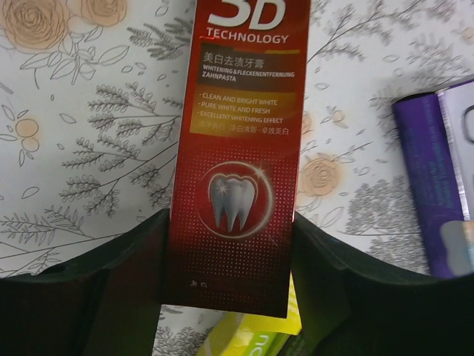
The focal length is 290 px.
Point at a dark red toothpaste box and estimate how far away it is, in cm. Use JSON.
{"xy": [237, 148], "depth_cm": 13.2}
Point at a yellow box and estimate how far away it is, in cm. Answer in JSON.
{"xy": [250, 335], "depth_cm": 16.8}
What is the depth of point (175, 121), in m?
0.185
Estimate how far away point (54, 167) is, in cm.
17.8
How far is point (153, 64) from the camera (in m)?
0.181
